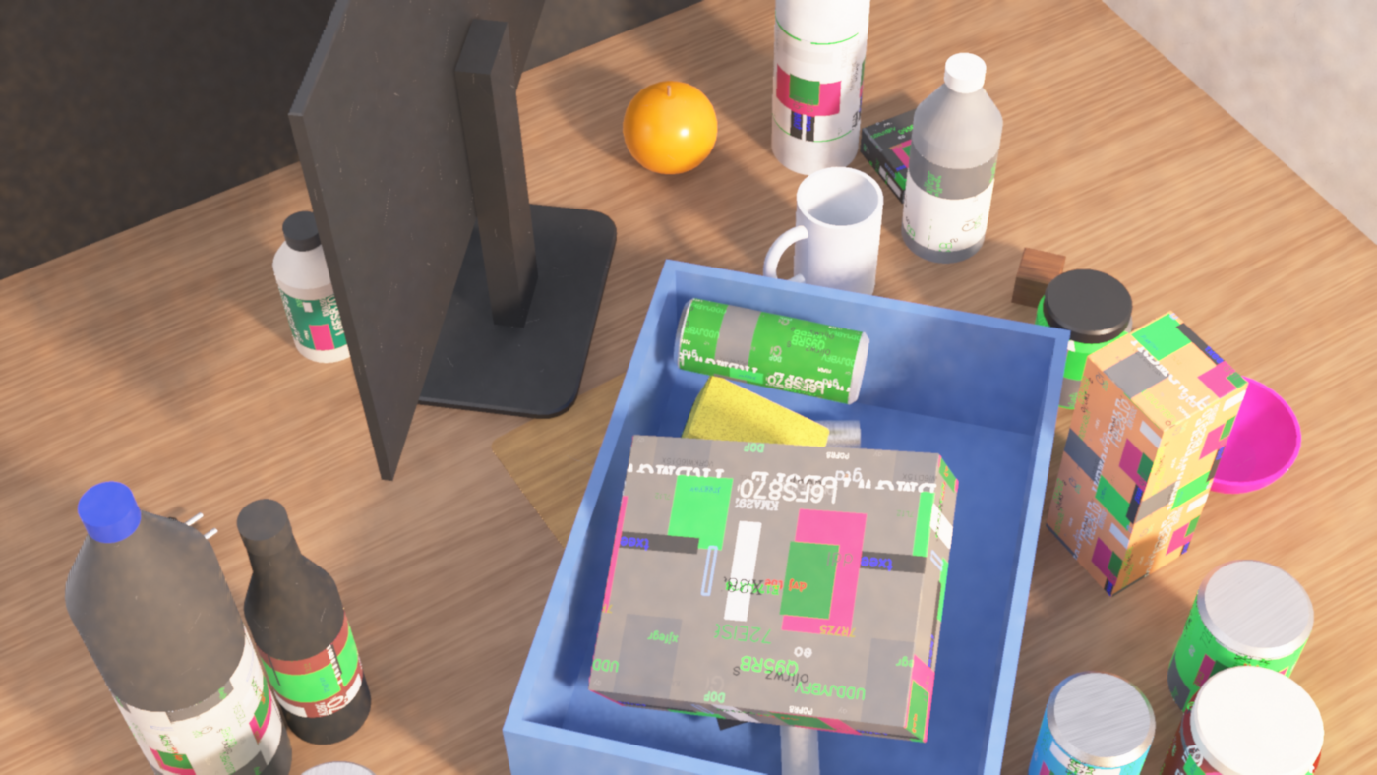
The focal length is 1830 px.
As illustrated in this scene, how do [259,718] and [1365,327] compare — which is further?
[1365,327]

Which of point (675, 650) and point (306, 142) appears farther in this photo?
point (675, 650)

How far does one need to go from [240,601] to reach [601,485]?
294 mm

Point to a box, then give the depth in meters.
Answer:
[778,584], 1.143 meters

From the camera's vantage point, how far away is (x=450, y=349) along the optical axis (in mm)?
1452

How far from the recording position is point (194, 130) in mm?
1518

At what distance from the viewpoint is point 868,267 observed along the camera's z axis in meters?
1.45

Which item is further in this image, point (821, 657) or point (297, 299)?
point (297, 299)

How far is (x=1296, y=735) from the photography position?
1118mm

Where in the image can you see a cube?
(1036, 275)

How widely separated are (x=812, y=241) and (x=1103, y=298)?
226mm

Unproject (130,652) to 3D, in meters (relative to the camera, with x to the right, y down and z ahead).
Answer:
(-0.317, 0.151, 1.038)

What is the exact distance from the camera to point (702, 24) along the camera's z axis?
1705mm

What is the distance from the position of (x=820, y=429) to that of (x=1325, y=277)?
1.546 feet

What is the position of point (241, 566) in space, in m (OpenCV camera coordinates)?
(-0.328, 0.131, 1.341)

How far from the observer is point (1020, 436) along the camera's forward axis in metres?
1.40

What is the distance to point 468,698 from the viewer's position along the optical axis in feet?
4.17

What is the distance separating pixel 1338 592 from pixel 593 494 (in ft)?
1.78

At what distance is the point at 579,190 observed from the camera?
5.163ft
